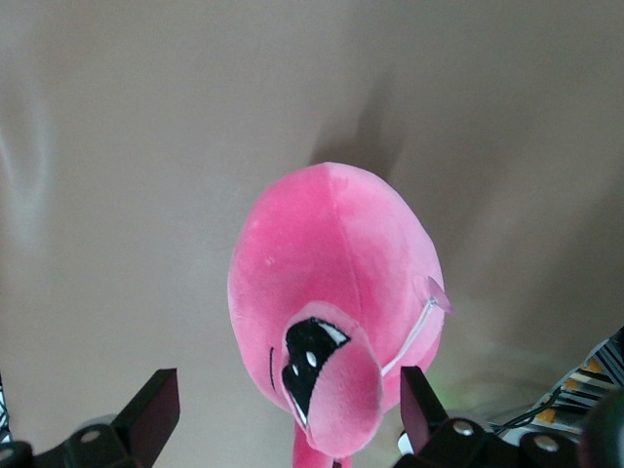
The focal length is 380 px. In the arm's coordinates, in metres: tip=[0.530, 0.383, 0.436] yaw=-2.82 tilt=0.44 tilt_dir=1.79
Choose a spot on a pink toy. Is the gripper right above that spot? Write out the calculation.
Pink toy: at (338, 302)
Going straight down, the gripper lands at: (291, 357)
Error right in the picture ≈ 0.022 m
Error up in the picture ≈ 0.009 m
Picture right, in the arm's axes = (cos(yaw), sin(yaw)) = (cos(-2.82), sin(-2.82)) = (-0.949, -0.316)
Picture up, in the arm's axes = (-sin(yaw), cos(yaw)) = (0.316, -0.949)
Move = error right * picture right + error up * picture up = 0.022 * (-0.949, -0.316) + 0.009 * (0.316, -0.949) = (-0.018, -0.015) m
Goal = tip + move = (0.530, 0.383) + (-0.018, -0.015) = (0.512, 0.368) m
Length of the move = sqrt((-0.018)^2 + (-0.015)^2) = 0.023 m
Lined up (within 0.02 m)? 0.023 >= 0.02, so no
